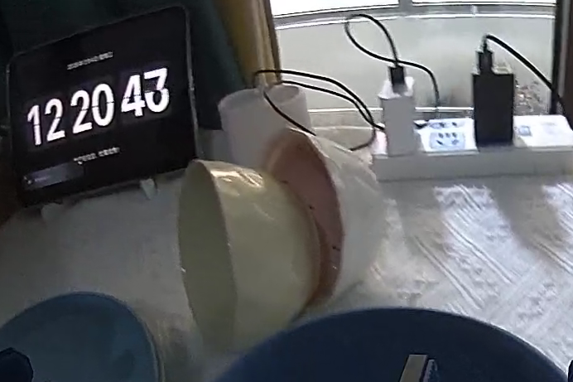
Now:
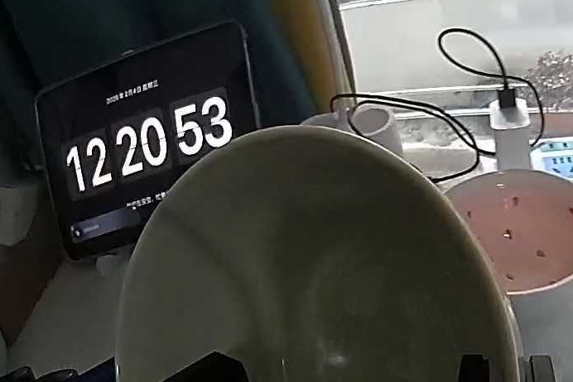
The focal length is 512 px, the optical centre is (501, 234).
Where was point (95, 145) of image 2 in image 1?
[53, 105]
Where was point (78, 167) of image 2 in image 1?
[36, 123]
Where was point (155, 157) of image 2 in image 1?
[102, 118]
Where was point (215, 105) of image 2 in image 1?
[158, 76]
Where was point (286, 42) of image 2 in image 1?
[221, 25]
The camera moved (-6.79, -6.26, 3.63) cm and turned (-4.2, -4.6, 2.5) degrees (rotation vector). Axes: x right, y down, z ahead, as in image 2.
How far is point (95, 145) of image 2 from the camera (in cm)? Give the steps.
In image 1: (53, 105)
Lens distortion: too large to triangulate
Estimated depth ≈ 36.4 cm
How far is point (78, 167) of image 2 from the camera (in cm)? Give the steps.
In image 1: (36, 123)
Lens distortion: too large to triangulate
Estimated depth ≈ 36.2 cm
